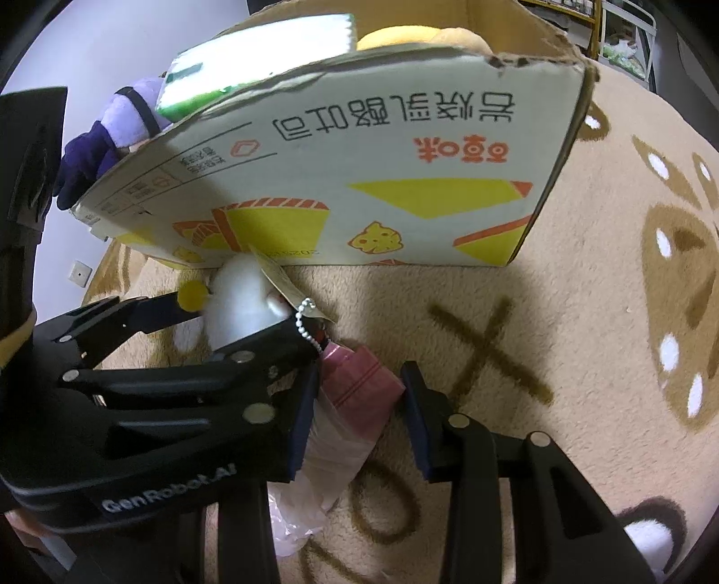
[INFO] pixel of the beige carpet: column 584, row 315
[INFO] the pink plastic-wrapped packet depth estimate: 105 millimetres
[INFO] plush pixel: column 243, row 297
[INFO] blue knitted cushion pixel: not in frame
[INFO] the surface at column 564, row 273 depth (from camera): 114 millimetres
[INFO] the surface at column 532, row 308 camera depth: 115 millimetres
